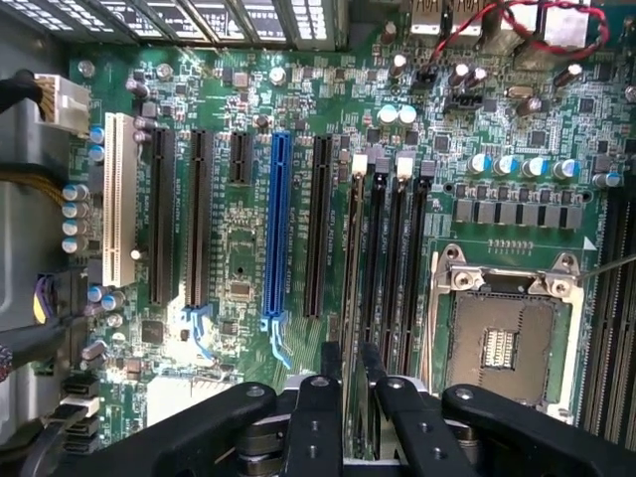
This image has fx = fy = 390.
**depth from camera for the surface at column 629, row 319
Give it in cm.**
18.9 centimeters.

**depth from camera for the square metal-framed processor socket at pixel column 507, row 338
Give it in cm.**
19.7 centimeters.

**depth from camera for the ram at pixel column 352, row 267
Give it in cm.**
19.6 centimeters.

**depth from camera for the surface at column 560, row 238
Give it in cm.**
19.1 centimeters.

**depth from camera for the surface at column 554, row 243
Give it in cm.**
19.2 centimeters.

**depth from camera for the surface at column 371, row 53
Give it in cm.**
19.0 centimeters.

